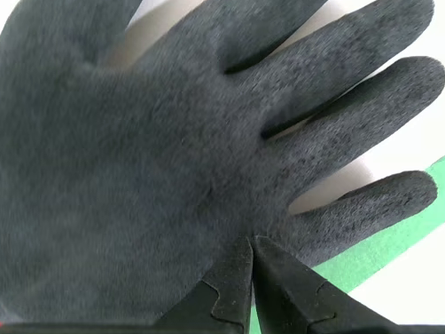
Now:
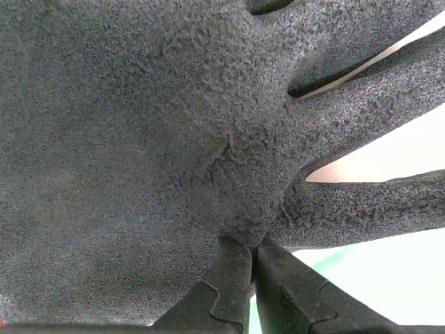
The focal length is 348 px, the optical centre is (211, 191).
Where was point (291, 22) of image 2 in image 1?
[258, 81]
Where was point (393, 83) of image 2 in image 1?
[348, 121]
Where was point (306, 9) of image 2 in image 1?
[270, 68]
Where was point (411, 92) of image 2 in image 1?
[365, 127]
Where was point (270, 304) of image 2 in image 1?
on the gripper
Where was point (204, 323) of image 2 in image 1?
on the gripper
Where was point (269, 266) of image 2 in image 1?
on the gripper
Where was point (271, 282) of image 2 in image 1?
on the gripper
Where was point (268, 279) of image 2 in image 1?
on the gripper
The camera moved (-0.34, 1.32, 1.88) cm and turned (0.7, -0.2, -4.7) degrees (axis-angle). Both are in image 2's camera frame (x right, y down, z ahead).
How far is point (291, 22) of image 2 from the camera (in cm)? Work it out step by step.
In image 1: (258, 81)
Lens distortion: small
Without the rotation = (258, 81) rotated by (-0.7, 0.2, 4.7) degrees = (268, 90)
Shift in y = 90 - 22 = 68 px
Pixels from centre = 90 - 191 = -101 px
Depth = (focal length · move down - pixels from centre · move ahead) / shift = (348 · 1.32 - (-101) · 1.88) / 68 = (459.36 - (-189.88)) / 68 = 649.24 / 68 = 9.5 cm
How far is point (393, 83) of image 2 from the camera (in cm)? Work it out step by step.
In image 1: (348, 121)
Lens distortion: small
Without the rotation = (348, 121) rotated by (-0.7, 0.2, 4.7) degrees = (354, 137)
Shift in y = 137 - 83 = 54 px
Pixels from centre = 137 - 191 = -54 px
Depth = (focal length · move down - pixels from centre · move ahead) / shift = (348 · 1.32 - (-54) · 1.88) / 54 = (459.36 - (-101.52)) / 54 = 560.88 / 54 = 10.4 cm
